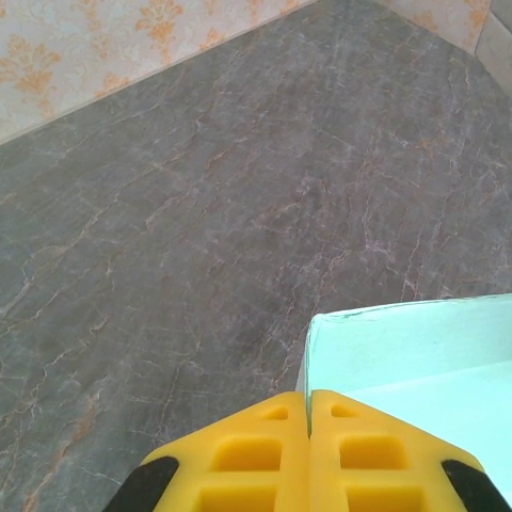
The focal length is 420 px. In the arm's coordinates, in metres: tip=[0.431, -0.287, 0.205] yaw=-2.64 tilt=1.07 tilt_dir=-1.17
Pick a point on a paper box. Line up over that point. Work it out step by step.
Paper box: at (468, 352)
Spot straight below the gripper: (258, 495)
Offset right in the picture ≈ 0.052 m
Offset up in the picture ≈ 0.024 m
Picture right, in the arm's axes = (cos(yaw), sin(yaw)) = (cos(-2.64), sin(-2.64)) = (-0.877, -0.481)
Picture up, in the arm's axes = (-sin(yaw), cos(yaw)) = (0.481, -0.877)
Move = offset right × picture right + offset up × picture up = 0.052 × (-0.877, -0.481) + 0.024 × (0.481, -0.877) = (-0.034, -0.046) m
Target = tip + move = (0.431, -0.287) + (-0.034, -0.046) = (0.397, -0.333) m
Distance to move = √((-0.034)² + (-0.046)²) = 0.057 m
Lined up already (within 0.02 m)? 0.057 ≥ 0.02, so no
